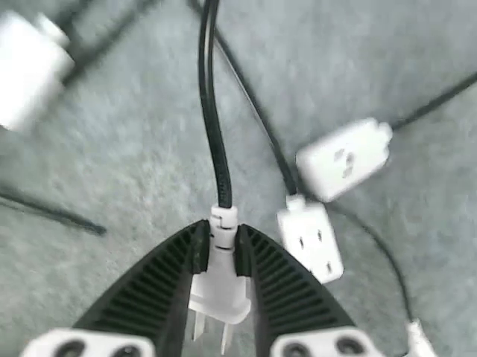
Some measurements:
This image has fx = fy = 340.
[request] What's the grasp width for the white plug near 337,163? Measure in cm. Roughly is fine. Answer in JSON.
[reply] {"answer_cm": 3}
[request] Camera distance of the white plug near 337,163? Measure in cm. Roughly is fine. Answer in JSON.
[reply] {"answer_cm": 20}
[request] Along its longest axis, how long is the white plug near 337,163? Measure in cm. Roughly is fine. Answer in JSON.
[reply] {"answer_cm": 6}
